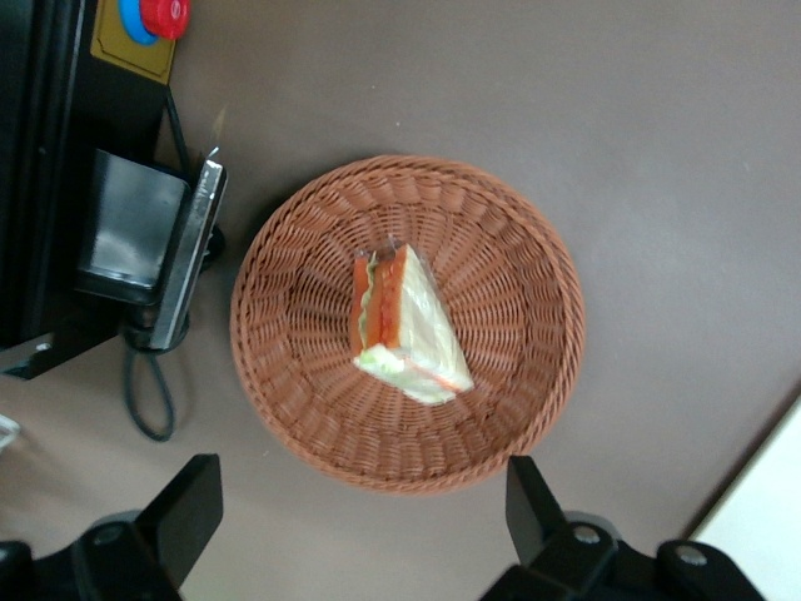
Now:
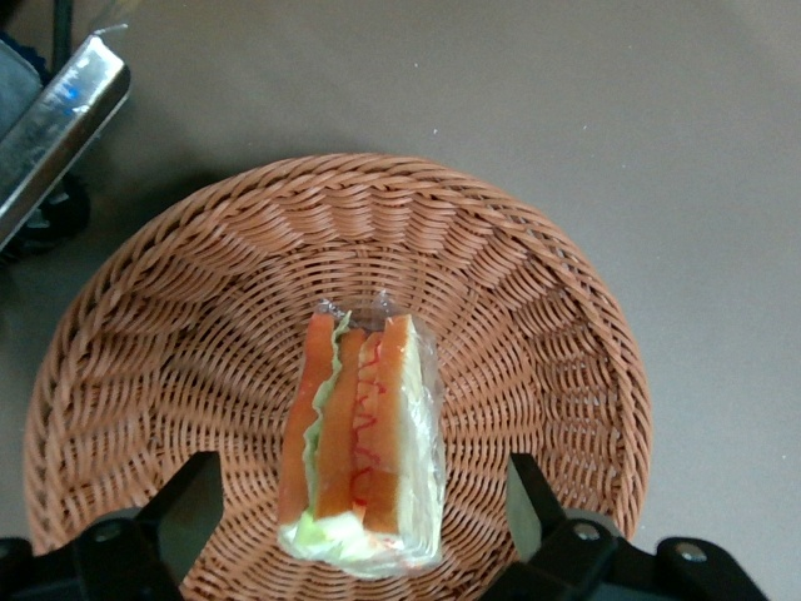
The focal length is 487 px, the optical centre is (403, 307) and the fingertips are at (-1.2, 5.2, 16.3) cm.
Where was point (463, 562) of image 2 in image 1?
[495, 386]
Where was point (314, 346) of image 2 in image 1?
[358, 276]
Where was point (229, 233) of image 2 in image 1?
[296, 229]
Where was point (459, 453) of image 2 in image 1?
[468, 319]
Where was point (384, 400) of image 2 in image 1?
[394, 293]
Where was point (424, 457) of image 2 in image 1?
[428, 319]
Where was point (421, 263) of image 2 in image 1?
[411, 210]
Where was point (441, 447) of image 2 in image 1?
[442, 314]
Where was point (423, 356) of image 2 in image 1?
[418, 266]
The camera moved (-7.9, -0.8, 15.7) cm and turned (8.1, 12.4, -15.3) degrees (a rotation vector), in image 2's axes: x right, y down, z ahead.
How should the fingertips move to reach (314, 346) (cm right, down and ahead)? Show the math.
In image 1: (358, 276)
Lens distortion: small
With the camera's turn undone = (358, 276) rotated by (-8.1, -12.4, 15.3) degrees = (250, 319)
Shift in x = 250 - 314 = -64 px
Pixels from centre = 250 - 403 = -153 px
Depth = (focal length * move right - pixels from centre * move ahead) / shift = (487 * (-7.9) - (-153) * 15.7) / (-64) = (-3847.3 - (-2402.1)) / (-64) = -1445.2 / (-64) = 22.6 cm
Right of the camera = (x - centre x) * depth / focal length = (314 - 403) * 22.6 / 487 = -4.1 cm
Down from the camera = (y - centre y) * depth / focal length = (346 - 307) * 22.6 / 487 = 1.8 cm
Offset = (right, down, depth) - fingertips = (-4.1, 1.8, 22.6) - (-1.2, 5.2, 16.3) = (-2.9, -3.4, 6.3) cm
Between the fingers? no
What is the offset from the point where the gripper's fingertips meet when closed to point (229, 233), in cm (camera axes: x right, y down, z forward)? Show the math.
In image 1: (296, 229)
Lens distortion: small
With the camera's turn undone = (296, 229) rotated by (-8.1, -12.4, 15.3) degrees = (199, 254)
Shift in x = 199 - 229 = -30 px
Pixels from centre = 199 - 403 = -204 px
Depth = (focal length * move right - pixels from centre * move ahead) / shift = (487 * (-7.9) - (-204) * 15.7) / (-30) = (-3847.3 - (-3202.8)) / (-30) = -644.5 / (-30) = 21.5 cm
Right of the camera = (x - centre x) * depth / focal length = (229 - 403) * 21.5 / 487 = -7.7 cm
Down from the camera = (y - centre y) * depth / focal length = (233 - 307) * 21.5 / 487 = -3.3 cm
Offset = (right, down, depth) - fingertips = (-7.7, -3.3, 21.5) - (-1.2, 5.2, 16.3) = (-6.5, -8.5, 5.2) cm
Between the fingers? no
